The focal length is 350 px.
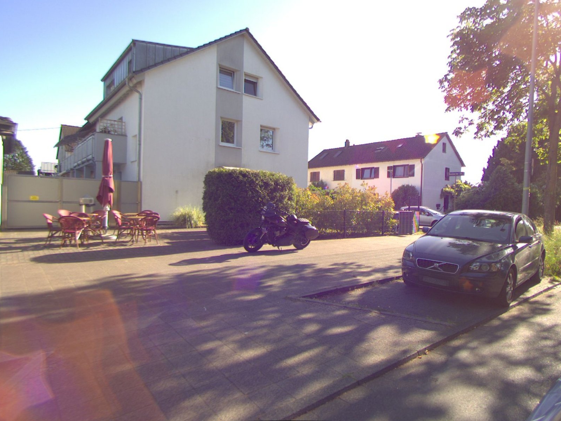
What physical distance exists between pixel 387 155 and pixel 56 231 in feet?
111

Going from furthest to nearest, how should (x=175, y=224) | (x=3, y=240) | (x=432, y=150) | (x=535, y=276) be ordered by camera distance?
(x=432, y=150) → (x=175, y=224) → (x=3, y=240) → (x=535, y=276)

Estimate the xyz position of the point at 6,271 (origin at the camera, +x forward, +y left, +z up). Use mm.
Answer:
(6269, 4820, -1029)

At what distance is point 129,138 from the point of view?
56.8ft

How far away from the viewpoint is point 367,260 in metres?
8.41

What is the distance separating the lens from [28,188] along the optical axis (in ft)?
43.2

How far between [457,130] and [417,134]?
93.4ft

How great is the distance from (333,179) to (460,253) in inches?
1519

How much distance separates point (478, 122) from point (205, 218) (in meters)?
10.2

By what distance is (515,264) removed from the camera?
5662mm

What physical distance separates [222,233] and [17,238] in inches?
233

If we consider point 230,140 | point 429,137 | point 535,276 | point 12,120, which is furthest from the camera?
point 429,137

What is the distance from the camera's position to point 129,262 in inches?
290

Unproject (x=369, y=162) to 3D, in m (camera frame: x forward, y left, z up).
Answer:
(39.26, -10.08, 5.23)

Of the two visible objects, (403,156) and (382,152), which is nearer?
(403,156)

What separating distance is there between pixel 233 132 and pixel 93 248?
38.2 feet

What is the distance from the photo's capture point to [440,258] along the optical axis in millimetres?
5448

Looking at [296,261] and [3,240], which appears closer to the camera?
[296,261]

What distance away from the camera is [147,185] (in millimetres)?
15666

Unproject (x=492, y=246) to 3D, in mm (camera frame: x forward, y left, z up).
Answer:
(5467, -3383, -552)

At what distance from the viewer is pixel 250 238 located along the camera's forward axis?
9.04 metres

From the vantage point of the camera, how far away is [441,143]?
35.8m

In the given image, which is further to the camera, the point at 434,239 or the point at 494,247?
the point at 434,239
